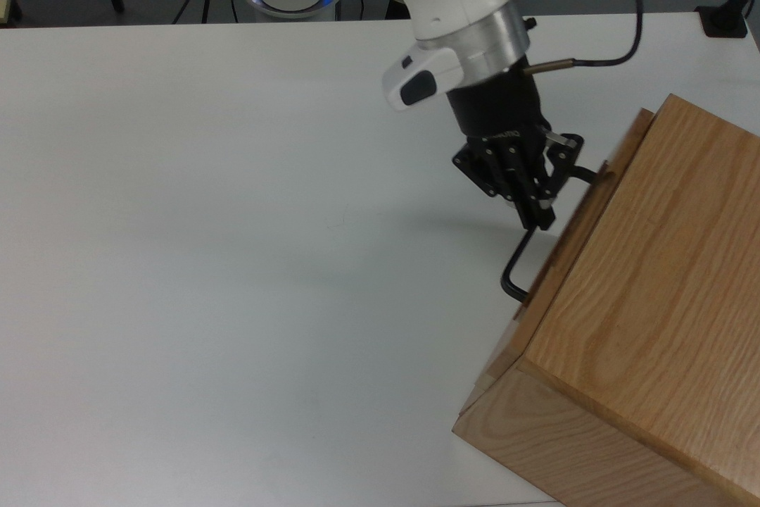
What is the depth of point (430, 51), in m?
0.521
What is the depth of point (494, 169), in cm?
60.8
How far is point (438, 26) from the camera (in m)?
0.505
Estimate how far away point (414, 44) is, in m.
0.563
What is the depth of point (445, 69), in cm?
52.0
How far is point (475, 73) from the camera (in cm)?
51.8
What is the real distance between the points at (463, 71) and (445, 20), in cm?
4.4
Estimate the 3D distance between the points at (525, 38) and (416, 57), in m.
0.091
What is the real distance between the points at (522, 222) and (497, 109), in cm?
14.7
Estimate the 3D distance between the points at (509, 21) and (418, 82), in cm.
8.6
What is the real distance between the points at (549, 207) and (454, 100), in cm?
15.1
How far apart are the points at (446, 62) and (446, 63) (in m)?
0.001
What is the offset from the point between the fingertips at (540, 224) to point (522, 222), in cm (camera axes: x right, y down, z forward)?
-1.9, -0.2, -0.2
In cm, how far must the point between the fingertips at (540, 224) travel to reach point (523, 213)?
2.6
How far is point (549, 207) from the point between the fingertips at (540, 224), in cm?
3.0
